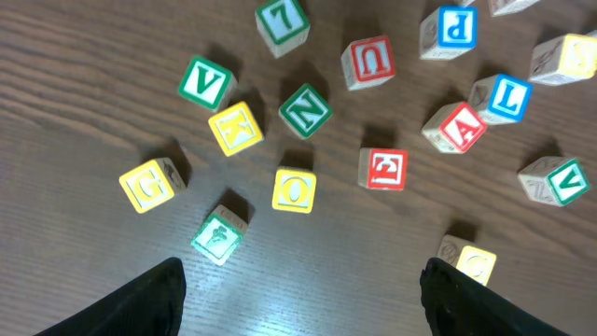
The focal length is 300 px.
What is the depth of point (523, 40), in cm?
26.0
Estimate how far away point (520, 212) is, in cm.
27.2
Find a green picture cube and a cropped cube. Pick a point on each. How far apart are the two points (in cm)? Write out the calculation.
Green picture cube: at (305, 112), depth ≈ 22.0 cm
Cropped cube: at (554, 181), depth ≈ 24.0 cm
Gap across the image ≈ 20.6 cm
Depth gap = 24.0 - 22.0 = 2.0 cm
Straight-line distance = sqrt(gap across the image^2 + depth gap^2) = sqrt(20.6^2 + 2.0^2) = 20.7 cm
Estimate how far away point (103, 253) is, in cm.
24.7
